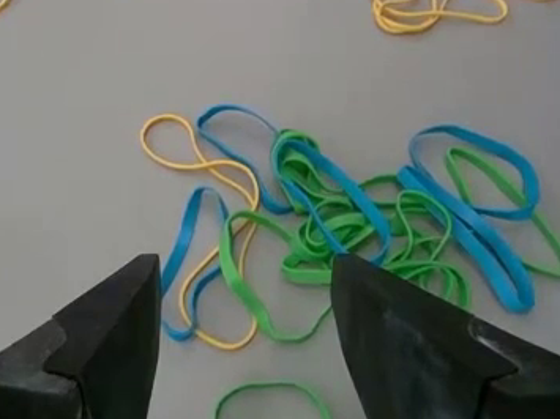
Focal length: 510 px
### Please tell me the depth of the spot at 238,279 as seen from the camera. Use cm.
23.3 cm

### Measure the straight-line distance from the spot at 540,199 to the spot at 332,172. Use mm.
106 mm

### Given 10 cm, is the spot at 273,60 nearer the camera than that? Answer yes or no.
No

